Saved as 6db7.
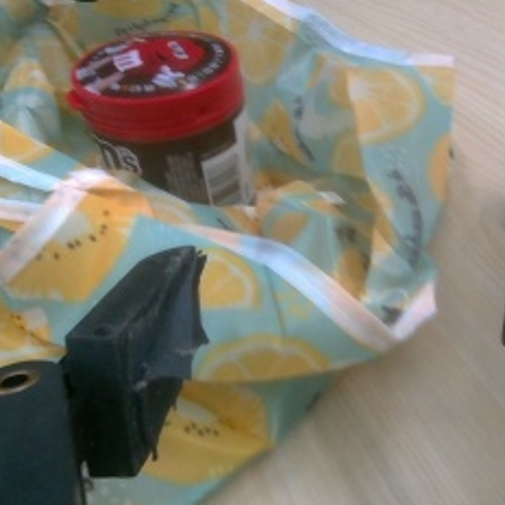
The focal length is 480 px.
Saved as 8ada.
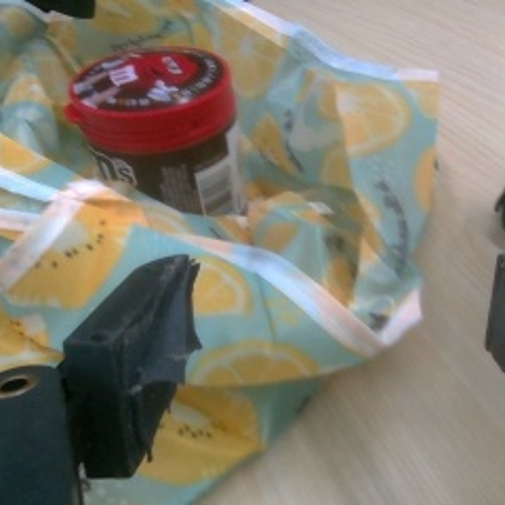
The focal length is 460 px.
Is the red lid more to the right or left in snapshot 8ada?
Left
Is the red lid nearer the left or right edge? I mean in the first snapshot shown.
Left
